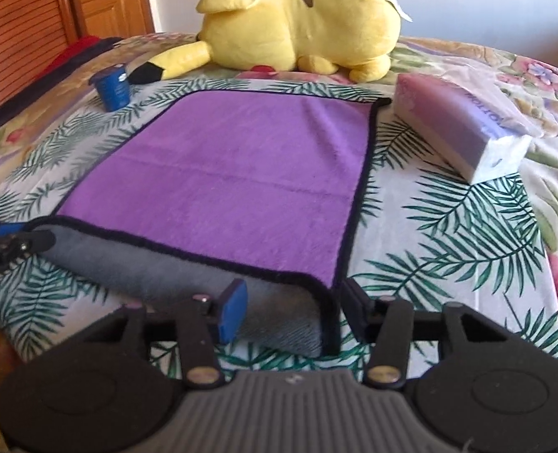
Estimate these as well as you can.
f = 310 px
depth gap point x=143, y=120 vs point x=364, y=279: 19 centimetres.
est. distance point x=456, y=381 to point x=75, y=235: 26 centimetres.
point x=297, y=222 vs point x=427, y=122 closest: Point x=297, y=222.
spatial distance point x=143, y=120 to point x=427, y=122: 37 centimetres.
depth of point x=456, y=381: 5 centimetres.
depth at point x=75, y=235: 21 centimetres.
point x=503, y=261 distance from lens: 19 centimetres.
